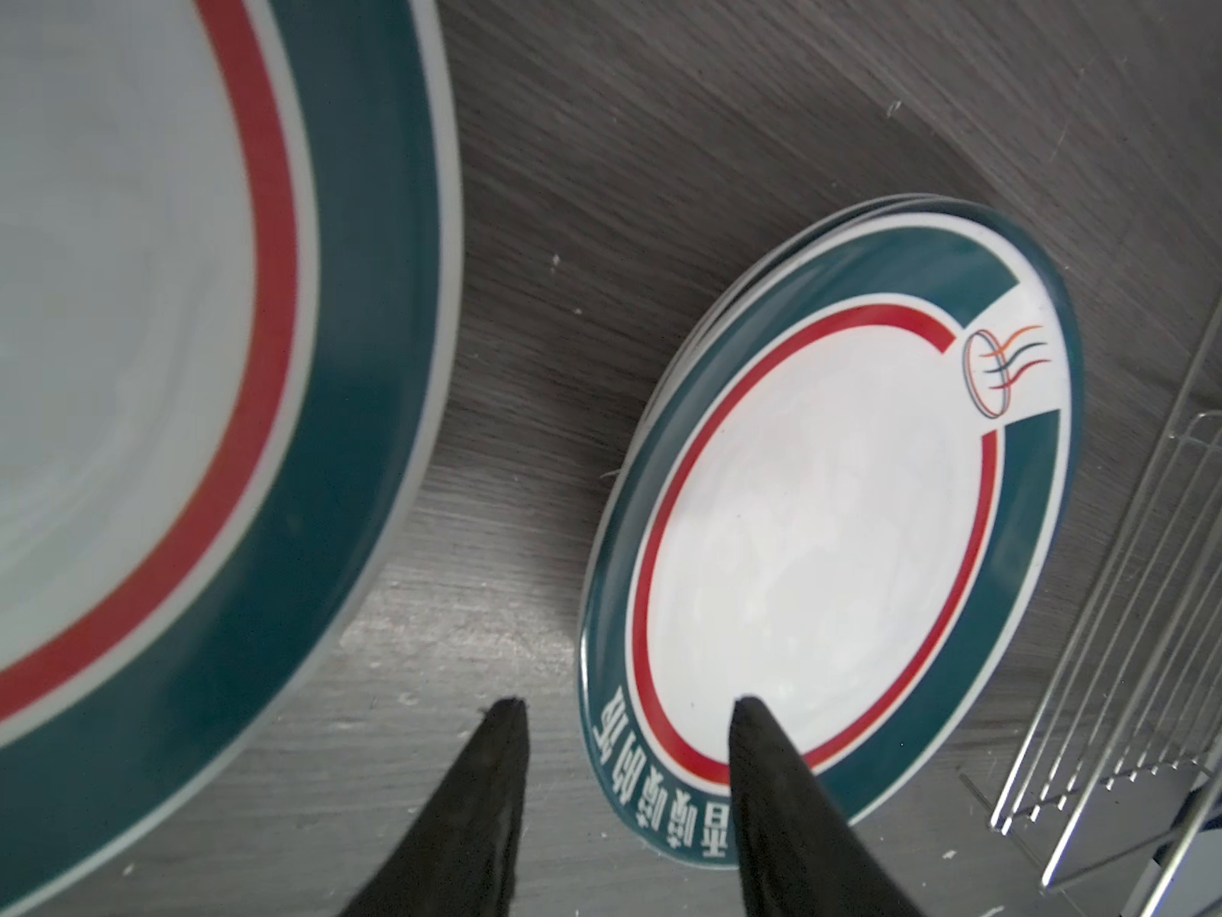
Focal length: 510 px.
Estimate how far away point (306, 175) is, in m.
0.071
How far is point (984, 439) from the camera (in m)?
0.170
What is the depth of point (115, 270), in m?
0.072
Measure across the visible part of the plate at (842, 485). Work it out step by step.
True span ≈ 18.1 cm
Edge pixels: (648, 842), (1010, 224)
Apparent span = √((1010 - 648)² + (842 - 224)²) = 716 px
